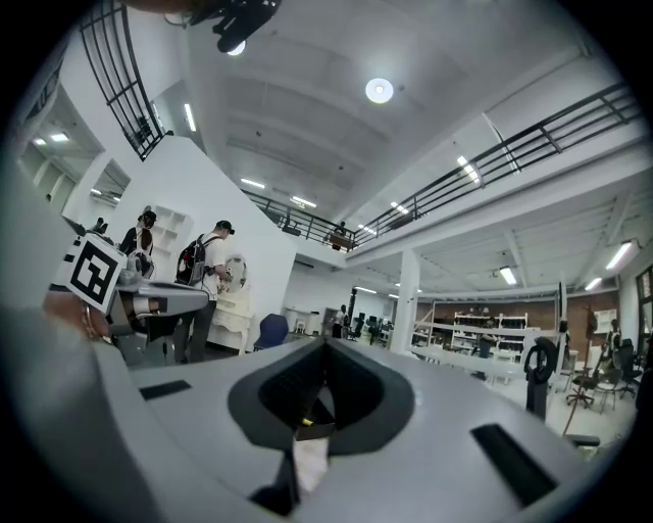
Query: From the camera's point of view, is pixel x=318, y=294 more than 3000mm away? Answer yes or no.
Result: Yes
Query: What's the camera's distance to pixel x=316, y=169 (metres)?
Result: 5.788m.
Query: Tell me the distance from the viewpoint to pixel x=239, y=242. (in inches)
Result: Roughly 94.0in from the viewpoint.
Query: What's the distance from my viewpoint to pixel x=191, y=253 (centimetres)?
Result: The camera is 117.8cm from pixel x=191, y=253.
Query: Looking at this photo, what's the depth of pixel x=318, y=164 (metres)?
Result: Around 5.583m.
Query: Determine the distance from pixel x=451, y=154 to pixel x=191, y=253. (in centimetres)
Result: My estimate is 664.2cm.
